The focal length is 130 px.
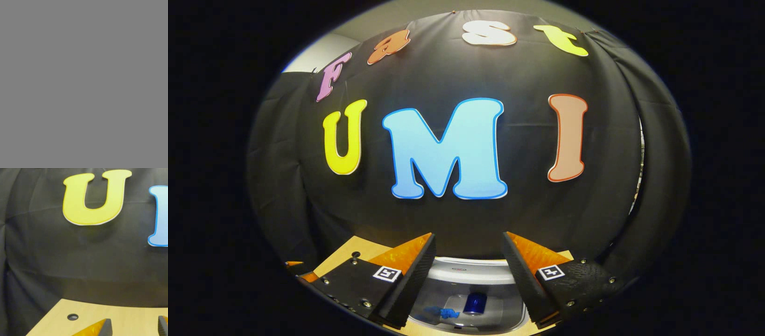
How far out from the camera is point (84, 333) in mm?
105

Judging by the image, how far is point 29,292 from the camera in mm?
888

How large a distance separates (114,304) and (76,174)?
2.714 feet

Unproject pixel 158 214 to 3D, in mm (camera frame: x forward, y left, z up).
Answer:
(467, -301, 193)

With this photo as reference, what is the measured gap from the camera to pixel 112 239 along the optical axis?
570 mm

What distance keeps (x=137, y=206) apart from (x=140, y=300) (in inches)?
20.61

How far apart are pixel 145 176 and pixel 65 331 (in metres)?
0.89

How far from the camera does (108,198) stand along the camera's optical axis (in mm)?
542

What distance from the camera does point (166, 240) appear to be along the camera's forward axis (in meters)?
0.47

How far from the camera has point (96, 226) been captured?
59.1cm

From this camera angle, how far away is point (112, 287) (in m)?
0.61

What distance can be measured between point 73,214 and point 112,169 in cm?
32.6

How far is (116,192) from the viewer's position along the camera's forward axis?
0.52 meters

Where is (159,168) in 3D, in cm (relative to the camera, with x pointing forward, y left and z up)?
(43.2, -30.0, 48.4)

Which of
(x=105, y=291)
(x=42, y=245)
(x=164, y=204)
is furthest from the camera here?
(x=42, y=245)

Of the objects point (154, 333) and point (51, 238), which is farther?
point (51, 238)

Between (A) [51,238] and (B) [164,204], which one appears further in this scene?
(A) [51,238]

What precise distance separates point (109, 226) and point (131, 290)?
14.18 inches

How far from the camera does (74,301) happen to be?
2.423ft

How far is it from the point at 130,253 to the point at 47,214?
20.35 inches

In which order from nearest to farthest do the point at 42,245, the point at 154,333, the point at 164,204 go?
the point at 154,333 → the point at 164,204 → the point at 42,245

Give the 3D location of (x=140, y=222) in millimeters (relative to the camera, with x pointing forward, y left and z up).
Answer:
(509, -232, 150)

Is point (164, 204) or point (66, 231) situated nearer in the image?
point (164, 204)
